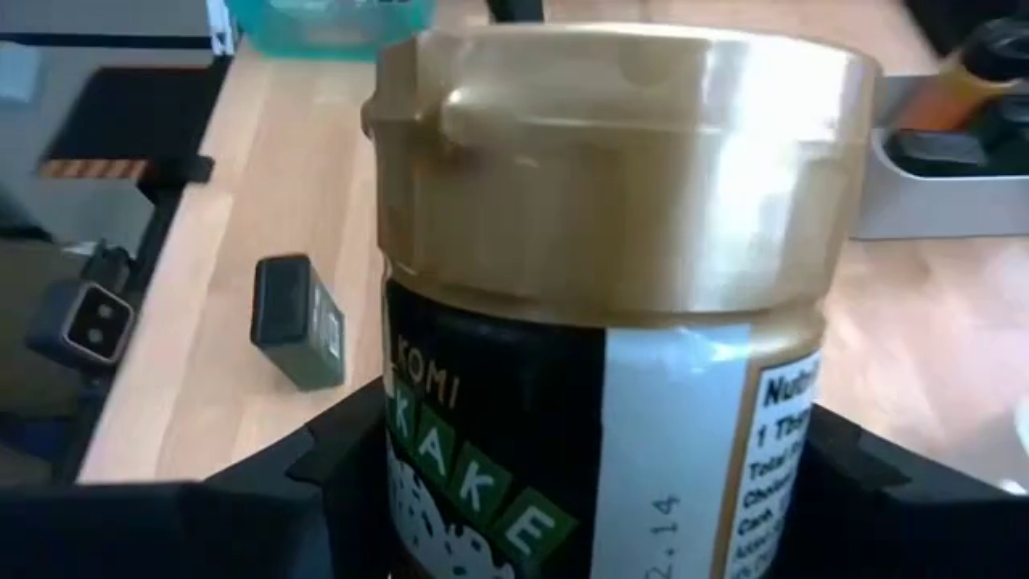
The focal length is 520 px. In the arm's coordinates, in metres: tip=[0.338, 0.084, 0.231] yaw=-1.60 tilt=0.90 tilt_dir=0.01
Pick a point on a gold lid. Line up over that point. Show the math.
Gold lid: at (619, 161)
Going straight down, the gripper lands at: (569, 381)
Error right in the picture: about 0.002 m
Error up in the picture: about -0.003 m
Picture right, in the arm's axes = (cos(yaw), sin(yaw)) = (cos(-1.60), sin(-1.60)) = (-0.029, -1.000)
Picture up, in the arm's axes = (-sin(yaw), cos(yaw)) = (1.000, -0.029)
Move = error right * picture right + error up * picture up = 0.002 * (-0.029, -1.000) + (-0.003) * (1.000, -0.029) = (-0.003, -0.002) m
New position = tip + move = (0.338, 0.084) + (-0.003, -0.002) = (0.335, 0.082) m
Length of the move = sqrt((-0.003)^2 + (-0.002)^2) = 0.004 m
Lined up to begin with (within 0.02 m)? 0.004 < 0.02, so yes
